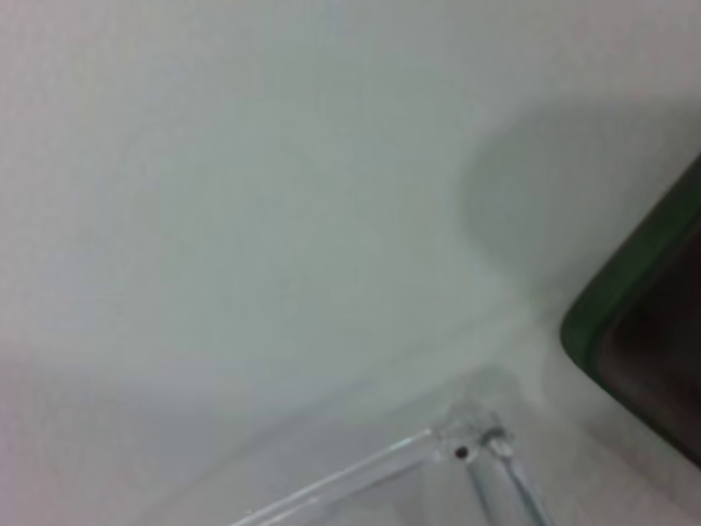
Checking: how far is the point at column 509, row 329 from my camera right now?
177 mm
please estimate depth for the point at column 92, row 424
168 mm
What distance is the point at column 61, row 61 from the camera at?
154 mm
